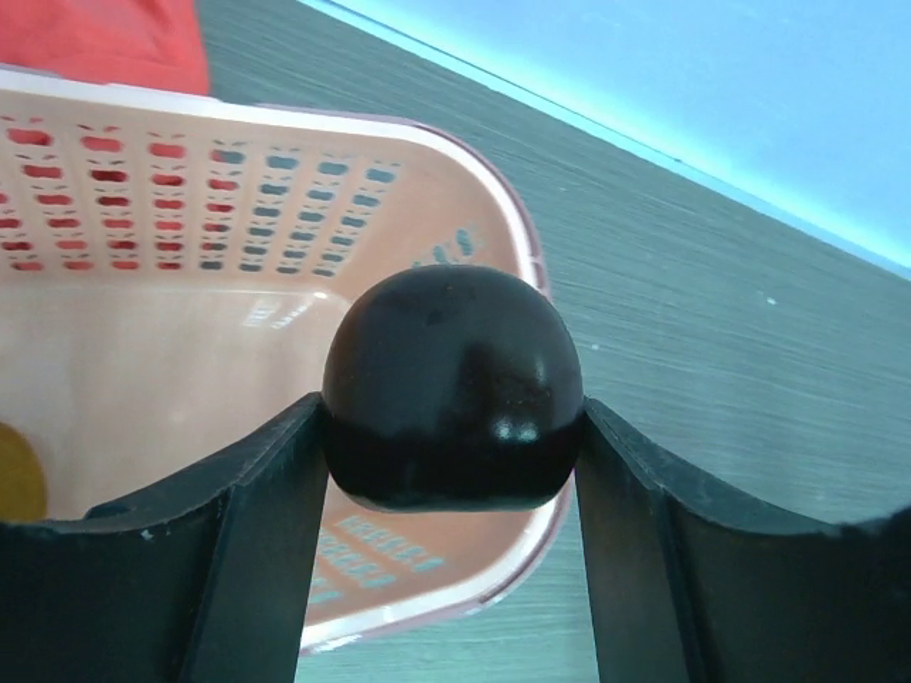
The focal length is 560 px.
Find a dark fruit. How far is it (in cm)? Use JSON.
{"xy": [453, 389], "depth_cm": 11.8}
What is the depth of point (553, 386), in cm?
12.3
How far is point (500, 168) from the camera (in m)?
0.473
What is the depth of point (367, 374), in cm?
12.3
